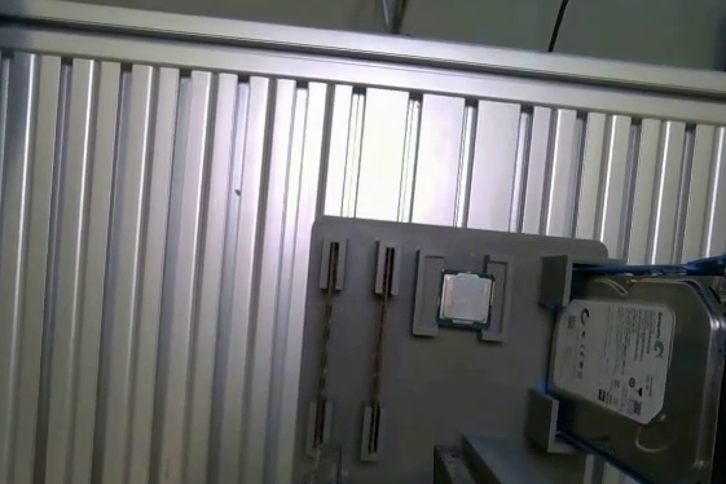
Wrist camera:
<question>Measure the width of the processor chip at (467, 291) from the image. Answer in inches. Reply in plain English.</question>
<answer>Probably around 1.3 inches.</answer>
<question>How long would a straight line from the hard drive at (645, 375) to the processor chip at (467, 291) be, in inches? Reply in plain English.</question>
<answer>Roughly 4.7 inches in a straight line.</answer>
